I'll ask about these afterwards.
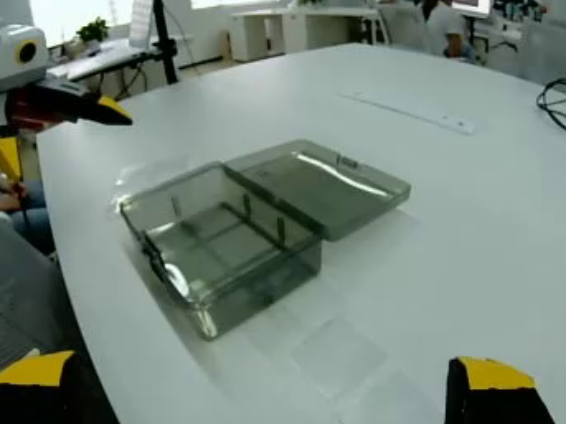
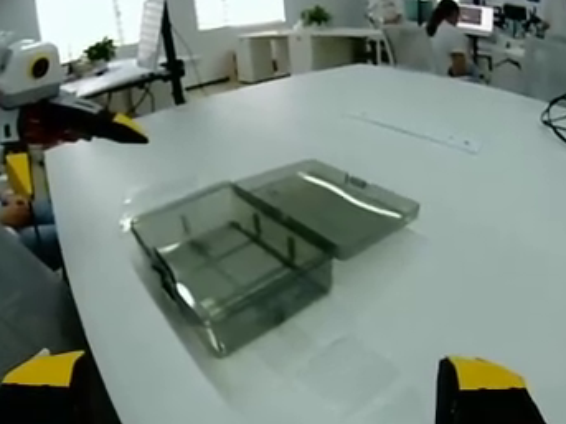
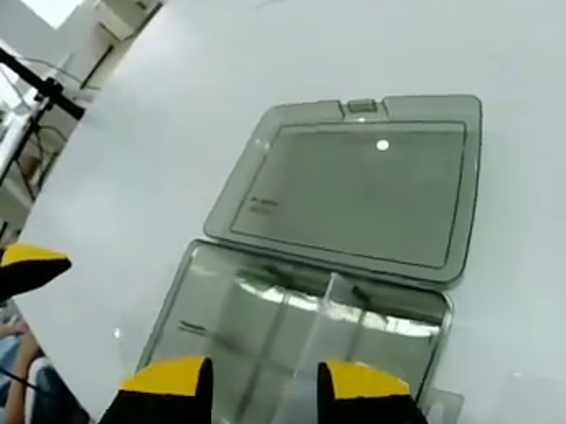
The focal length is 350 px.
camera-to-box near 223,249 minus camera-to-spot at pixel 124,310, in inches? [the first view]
2.2

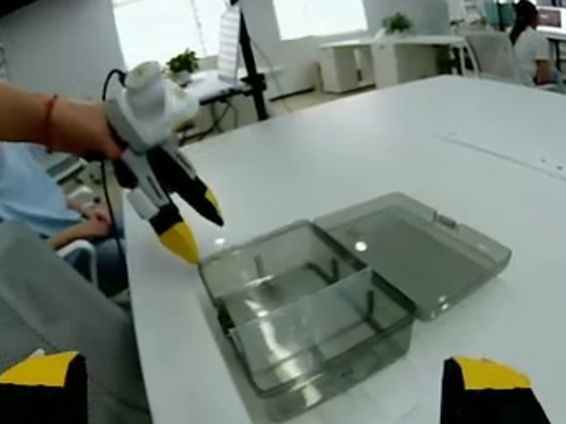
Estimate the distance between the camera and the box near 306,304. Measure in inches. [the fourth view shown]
9.4

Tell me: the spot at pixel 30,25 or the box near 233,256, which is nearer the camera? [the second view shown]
box near 233,256

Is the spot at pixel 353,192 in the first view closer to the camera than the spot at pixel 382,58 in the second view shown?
yes

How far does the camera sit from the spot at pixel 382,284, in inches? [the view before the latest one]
6.2

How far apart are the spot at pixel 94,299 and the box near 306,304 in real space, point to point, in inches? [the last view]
8.3

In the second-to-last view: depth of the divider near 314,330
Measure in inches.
5.8

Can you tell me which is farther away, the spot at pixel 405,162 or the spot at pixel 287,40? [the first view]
spot at pixel 287,40

